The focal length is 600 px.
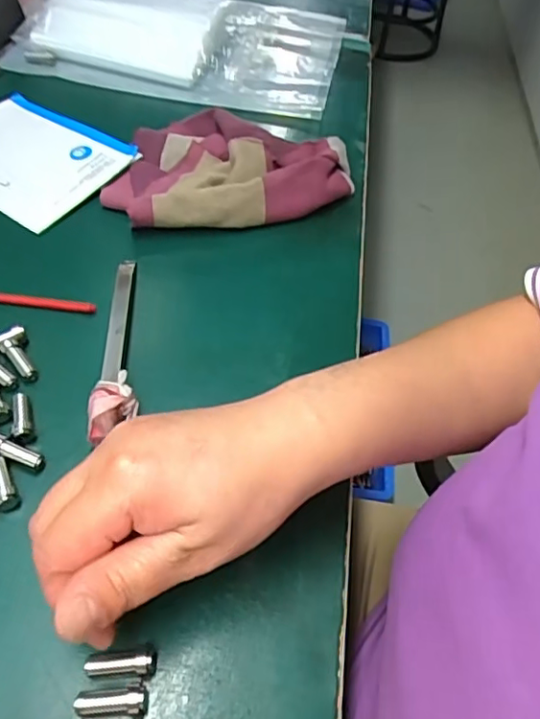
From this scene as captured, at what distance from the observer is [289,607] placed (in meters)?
0.27

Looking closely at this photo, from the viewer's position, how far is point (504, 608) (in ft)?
0.66

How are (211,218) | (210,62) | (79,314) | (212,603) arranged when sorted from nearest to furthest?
(212,603) → (79,314) → (211,218) → (210,62)

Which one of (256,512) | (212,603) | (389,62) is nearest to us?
(256,512)

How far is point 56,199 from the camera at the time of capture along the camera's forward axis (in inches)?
16.80

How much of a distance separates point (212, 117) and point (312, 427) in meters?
0.32

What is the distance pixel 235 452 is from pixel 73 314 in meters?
0.18

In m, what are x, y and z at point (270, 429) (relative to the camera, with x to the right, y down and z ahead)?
(0.000, 0.028, 0.242)

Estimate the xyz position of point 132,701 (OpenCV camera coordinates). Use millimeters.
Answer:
(-53, 133, 234)

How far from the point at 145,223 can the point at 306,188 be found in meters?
0.11

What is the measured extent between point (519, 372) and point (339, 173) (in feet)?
0.71

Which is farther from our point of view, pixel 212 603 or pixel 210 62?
pixel 210 62

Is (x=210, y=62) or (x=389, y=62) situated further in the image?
(x=389, y=62)

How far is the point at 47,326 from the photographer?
357 mm

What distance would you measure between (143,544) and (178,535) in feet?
0.04

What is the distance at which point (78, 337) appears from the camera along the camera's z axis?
356 millimetres

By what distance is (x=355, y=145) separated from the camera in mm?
506

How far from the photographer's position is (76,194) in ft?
1.41

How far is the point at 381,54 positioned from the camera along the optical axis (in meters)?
2.44

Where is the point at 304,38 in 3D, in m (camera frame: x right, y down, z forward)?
(0.035, -0.323, 0.602)

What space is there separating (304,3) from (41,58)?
0.33 meters

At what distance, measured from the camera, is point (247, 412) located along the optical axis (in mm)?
247
